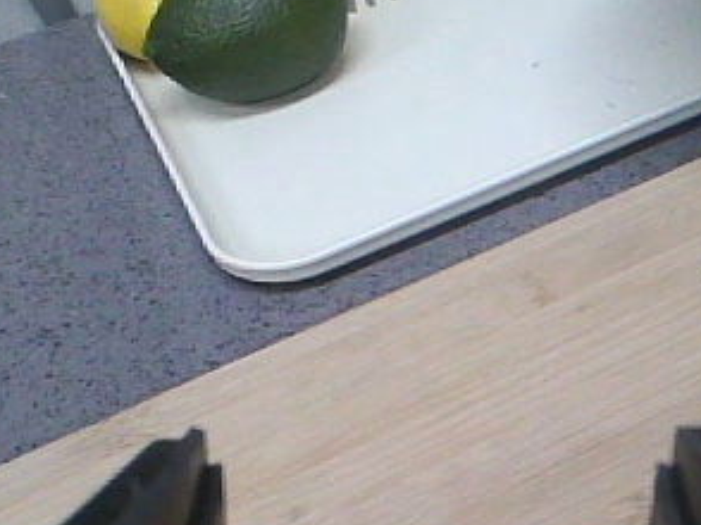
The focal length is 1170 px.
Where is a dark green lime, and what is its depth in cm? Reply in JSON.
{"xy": [246, 29], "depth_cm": 46.5}
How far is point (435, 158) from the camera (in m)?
0.452
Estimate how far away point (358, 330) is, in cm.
36.8
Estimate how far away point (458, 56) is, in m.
0.510
